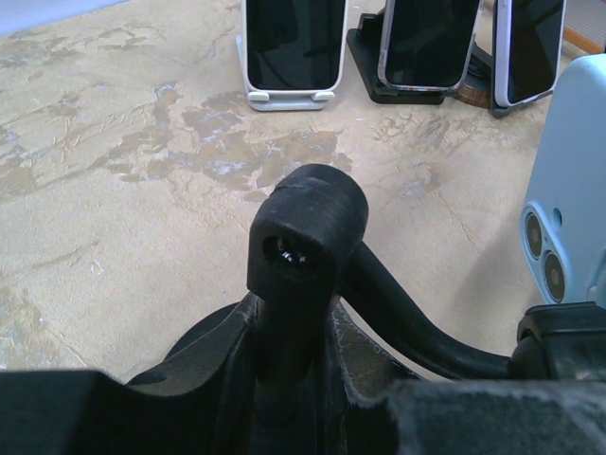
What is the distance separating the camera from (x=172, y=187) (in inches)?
10.53

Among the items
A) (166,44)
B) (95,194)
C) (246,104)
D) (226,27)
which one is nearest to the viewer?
(95,194)

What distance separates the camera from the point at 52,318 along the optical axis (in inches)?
8.08

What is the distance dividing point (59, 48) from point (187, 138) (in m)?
0.157

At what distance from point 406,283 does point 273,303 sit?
6.62 inches

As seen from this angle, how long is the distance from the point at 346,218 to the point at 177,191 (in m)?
0.210

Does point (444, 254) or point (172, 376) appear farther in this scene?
point (444, 254)

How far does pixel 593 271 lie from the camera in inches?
3.68

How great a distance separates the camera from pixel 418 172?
11.94 inches

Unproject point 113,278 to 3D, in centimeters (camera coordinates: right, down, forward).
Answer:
(-10.3, 2.8, 22.3)

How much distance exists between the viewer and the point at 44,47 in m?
0.346

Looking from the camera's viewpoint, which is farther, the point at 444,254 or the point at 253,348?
the point at 444,254

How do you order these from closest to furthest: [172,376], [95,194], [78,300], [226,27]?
[172,376] < [78,300] < [95,194] < [226,27]

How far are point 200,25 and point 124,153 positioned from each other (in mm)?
188

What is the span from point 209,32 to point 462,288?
326 millimetres

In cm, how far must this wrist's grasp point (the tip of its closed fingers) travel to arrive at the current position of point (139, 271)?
11.8

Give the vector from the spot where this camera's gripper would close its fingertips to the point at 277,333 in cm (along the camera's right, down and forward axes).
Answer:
(-0.3, -0.1, -5.0)

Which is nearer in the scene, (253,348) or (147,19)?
(253,348)

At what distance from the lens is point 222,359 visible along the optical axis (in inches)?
3.39

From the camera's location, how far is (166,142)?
29.2cm

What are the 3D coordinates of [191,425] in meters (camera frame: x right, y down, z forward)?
(-0.016, 0.029, 0.060)

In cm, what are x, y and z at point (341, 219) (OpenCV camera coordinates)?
(0.7, -0.1, 7.5)

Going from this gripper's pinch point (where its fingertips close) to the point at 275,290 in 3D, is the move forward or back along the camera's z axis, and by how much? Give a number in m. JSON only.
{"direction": "back", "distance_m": 0.064}

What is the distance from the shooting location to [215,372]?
0.259 ft

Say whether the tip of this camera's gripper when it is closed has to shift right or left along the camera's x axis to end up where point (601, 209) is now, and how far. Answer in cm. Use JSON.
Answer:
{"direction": "right", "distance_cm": 7.1}

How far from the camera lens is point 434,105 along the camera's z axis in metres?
0.359

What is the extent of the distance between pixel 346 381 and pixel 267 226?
0.031 m
